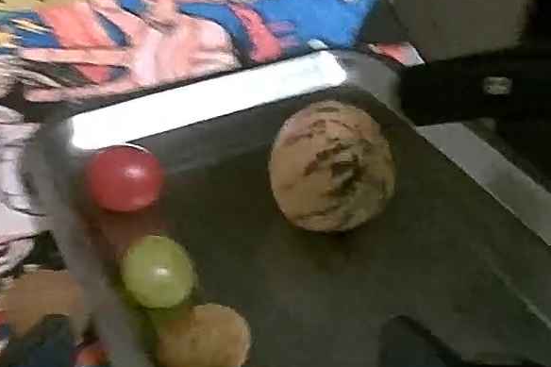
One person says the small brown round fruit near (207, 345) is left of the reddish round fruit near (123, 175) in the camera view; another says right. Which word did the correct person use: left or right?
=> right
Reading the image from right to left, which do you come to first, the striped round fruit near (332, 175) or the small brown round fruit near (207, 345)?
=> the striped round fruit
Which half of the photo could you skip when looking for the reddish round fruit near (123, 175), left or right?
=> right
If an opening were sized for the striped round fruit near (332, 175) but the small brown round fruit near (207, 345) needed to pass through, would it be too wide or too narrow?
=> too wide
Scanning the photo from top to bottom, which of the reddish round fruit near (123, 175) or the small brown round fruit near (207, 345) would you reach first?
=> the reddish round fruit
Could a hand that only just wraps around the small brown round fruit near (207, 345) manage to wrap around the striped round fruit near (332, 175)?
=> no
